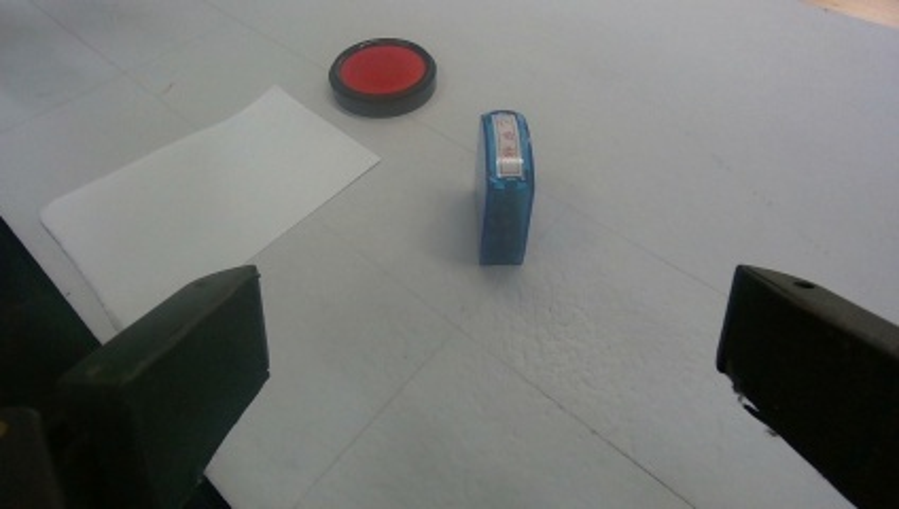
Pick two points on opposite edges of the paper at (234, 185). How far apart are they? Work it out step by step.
Real size ~ 15.1 cm
Endpoints: (80, 268), (338, 130)
Apparent size = sqrt((338 - 80)**2 + (268 - 130)**2) = 293 px
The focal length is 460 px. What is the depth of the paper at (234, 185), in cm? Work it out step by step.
Depth = focal length * real size / apparent size = 460 * 15.1 / 293 = 23.7 cm
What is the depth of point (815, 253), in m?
0.223
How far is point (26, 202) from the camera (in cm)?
25.2
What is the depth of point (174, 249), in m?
0.231
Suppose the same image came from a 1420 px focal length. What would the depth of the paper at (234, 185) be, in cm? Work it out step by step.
Depth = focal length * real size / apparent size = 1420 * 15.1 / 293 = 73.2 cm
